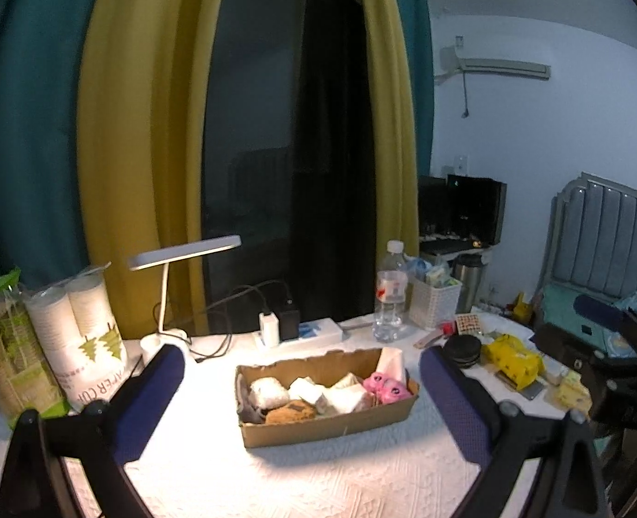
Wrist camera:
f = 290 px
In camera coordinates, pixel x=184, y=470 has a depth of 0.263 m.
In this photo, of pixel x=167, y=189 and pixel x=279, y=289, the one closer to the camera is pixel x=167, y=189.
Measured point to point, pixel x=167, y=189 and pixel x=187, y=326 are 0.361 m apart.
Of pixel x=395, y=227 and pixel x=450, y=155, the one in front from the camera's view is pixel x=395, y=227.
